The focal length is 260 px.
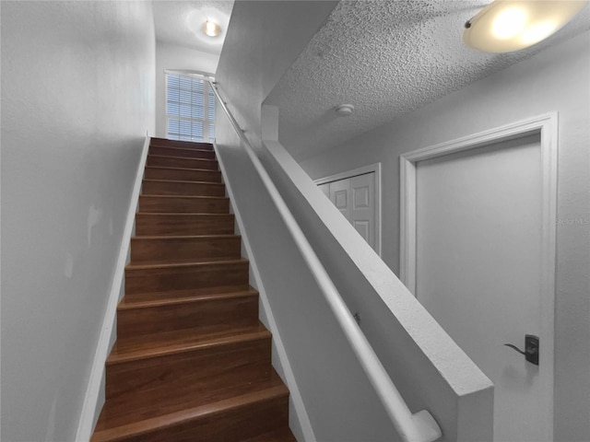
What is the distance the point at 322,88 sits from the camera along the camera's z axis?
1.25 m

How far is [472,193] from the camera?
1414 millimetres

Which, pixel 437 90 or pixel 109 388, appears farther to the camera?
pixel 437 90

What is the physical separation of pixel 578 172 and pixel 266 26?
1.55m

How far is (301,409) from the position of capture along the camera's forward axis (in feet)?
3.63

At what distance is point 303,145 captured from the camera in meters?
2.23

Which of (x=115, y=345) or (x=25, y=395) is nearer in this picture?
(x=25, y=395)

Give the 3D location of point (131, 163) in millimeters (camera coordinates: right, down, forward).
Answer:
(-1207, -425, 1887)

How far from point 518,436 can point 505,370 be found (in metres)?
0.28

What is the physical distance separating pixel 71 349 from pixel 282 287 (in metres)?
0.81

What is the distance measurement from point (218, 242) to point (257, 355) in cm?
84

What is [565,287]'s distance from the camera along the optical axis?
3.36 feet

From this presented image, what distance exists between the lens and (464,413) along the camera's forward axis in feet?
1.59

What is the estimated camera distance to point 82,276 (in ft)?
3.06

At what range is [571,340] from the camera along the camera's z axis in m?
1.01

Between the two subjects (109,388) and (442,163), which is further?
(442,163)

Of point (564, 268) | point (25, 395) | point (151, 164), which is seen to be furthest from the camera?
point (151, 164)

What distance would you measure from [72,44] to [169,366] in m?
1.31

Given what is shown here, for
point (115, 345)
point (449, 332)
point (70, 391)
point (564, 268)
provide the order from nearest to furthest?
1. point (70, 391)
2. point (564, 268)
3. point (115, 345)
4. point (449, 332)

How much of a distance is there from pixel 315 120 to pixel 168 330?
4.98 feet

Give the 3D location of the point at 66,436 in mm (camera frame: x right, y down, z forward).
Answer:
(-717, 680, 804)

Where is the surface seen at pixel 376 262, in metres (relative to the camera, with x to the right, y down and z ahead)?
(0.24, 0.12, 0.75)

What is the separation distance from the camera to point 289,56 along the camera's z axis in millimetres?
1083
